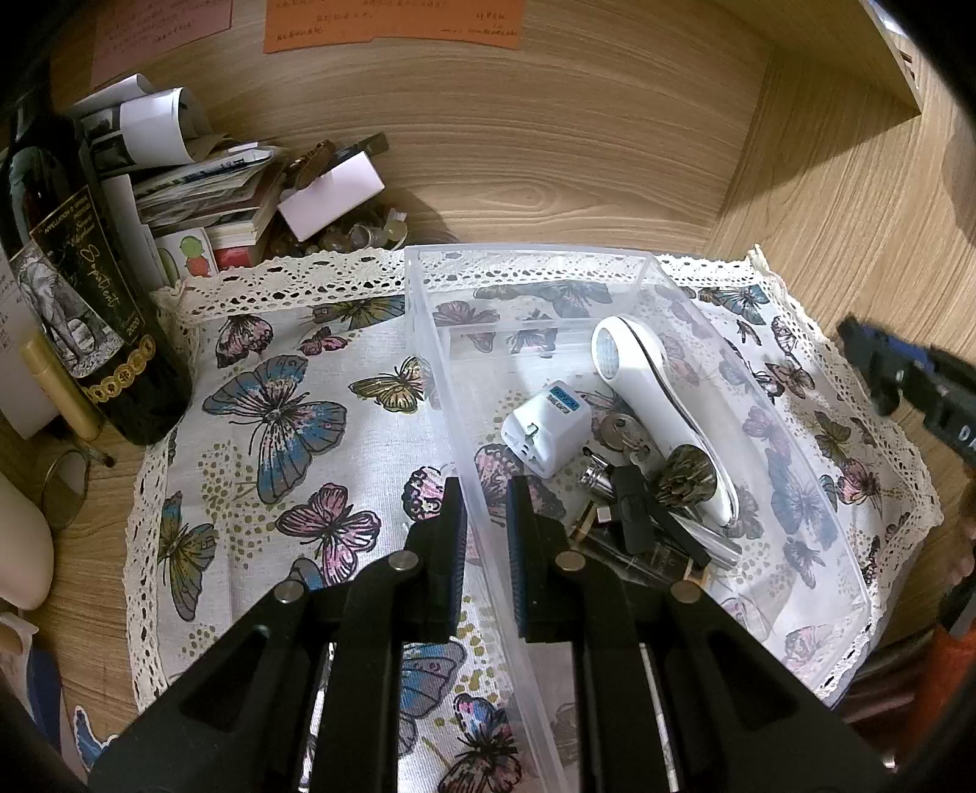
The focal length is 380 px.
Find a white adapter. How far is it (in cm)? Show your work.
Pixel: (549, 427)
Edge pixels: (519, 458), (580, 398)
Apparent size = sqrt((580 - 519)^2 + (458 - 398)^2) = 86 px
Real size ≈ 4.1 cm
Distance = focal length * real size / apparent size = 380 * 4.1 / 86 = 18.1 cm
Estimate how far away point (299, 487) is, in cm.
16.7
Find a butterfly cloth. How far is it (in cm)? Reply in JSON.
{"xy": [275, 427], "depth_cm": 18.2}
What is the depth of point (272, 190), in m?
0.198
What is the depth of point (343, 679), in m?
0.044
